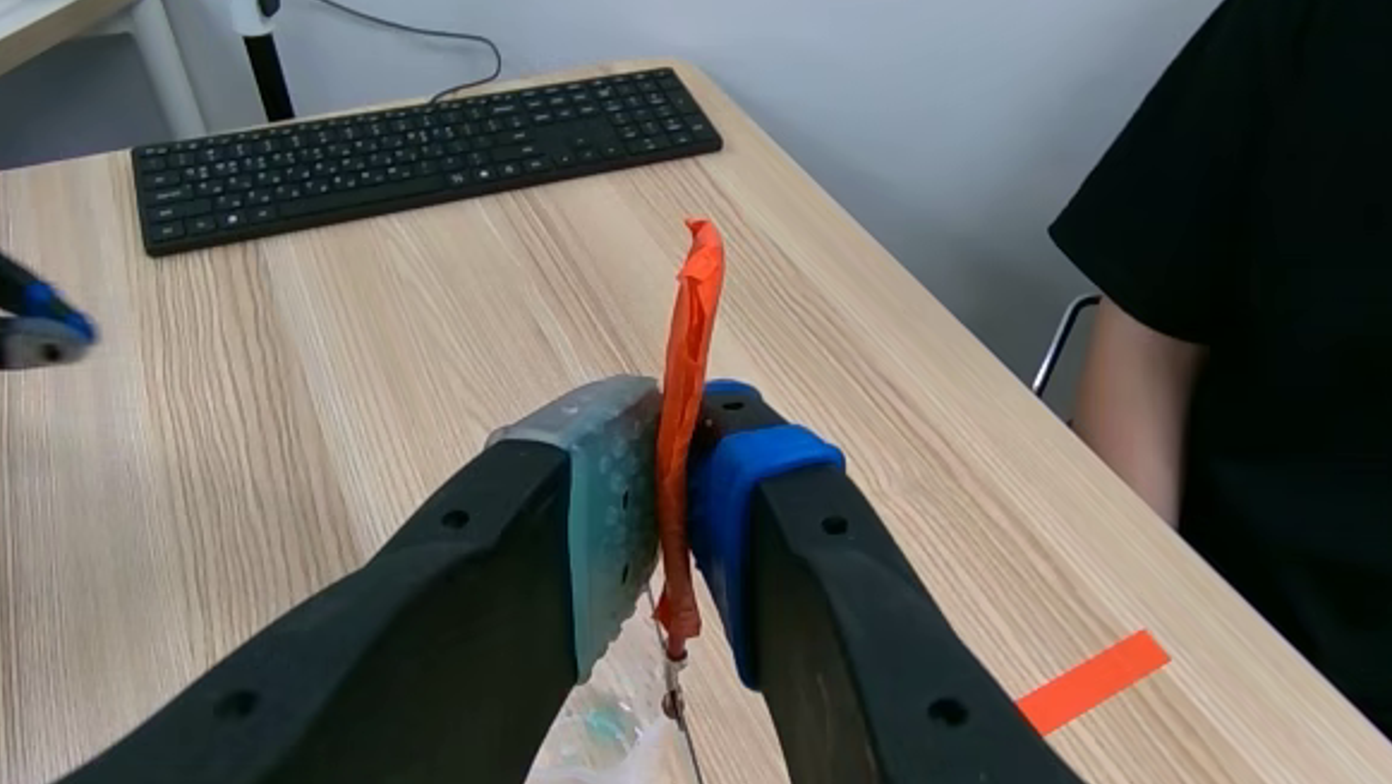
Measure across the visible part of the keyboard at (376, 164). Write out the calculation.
Physical size ≈ 41.2 cm
Edge pixels: (137, 204), (699, 111)
Size in pixels = √((699 - 137)² + (204 - 111)²) = 570 px
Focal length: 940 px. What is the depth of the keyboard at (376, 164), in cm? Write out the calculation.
Distance = focal length · physical size / size in pixels = 940 · 41.2 / 570 = 67.9 cm
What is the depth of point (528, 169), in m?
0.700
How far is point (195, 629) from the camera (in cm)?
43.5
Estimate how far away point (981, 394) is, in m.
0.593
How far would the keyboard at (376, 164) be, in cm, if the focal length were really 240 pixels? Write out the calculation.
Distance = focal length · physical size / size in pixels = 240 · 41.2 / 570 = 17.3 cm
